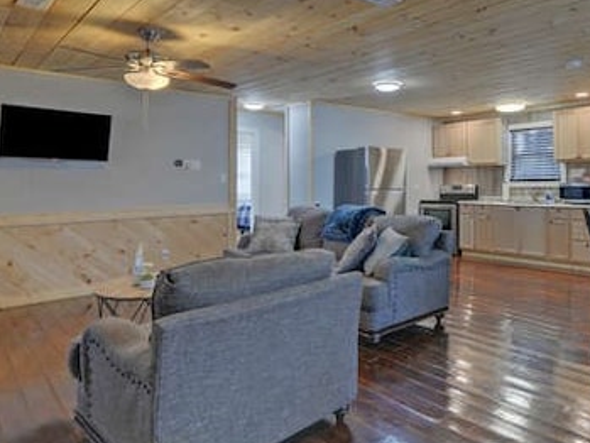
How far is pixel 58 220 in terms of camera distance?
559cm

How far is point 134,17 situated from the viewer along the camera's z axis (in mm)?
3577

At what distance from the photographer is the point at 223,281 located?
203 cm

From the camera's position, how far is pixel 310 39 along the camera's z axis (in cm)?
391

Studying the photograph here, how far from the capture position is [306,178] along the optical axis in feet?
23.3

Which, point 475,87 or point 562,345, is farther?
point 475,87

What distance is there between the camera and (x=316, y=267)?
235cm

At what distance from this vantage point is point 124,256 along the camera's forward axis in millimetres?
5946

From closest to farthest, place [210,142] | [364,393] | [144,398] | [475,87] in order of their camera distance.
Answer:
[144,398] < [364,393] < [475,87] < [210,142]

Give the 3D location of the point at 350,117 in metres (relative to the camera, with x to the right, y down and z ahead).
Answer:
(0.85, -1.54, 7.25)

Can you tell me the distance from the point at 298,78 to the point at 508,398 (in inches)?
154

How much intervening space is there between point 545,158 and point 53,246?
20.7 feet

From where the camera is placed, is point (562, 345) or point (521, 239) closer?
point (562, 345)

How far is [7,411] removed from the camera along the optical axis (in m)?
2.95

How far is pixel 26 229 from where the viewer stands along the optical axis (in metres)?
5.46

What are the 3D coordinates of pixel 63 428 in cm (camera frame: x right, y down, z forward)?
(-108, 99, 271)

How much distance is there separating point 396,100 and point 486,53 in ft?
8.60

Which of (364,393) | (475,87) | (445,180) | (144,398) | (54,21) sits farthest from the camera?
(445,180)

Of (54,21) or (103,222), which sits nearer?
(54,21)

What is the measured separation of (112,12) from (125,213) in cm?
284

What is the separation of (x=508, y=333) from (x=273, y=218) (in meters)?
2.67

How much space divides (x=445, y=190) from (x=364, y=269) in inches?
174

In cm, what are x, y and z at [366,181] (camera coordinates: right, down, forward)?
(101, -55, 677)
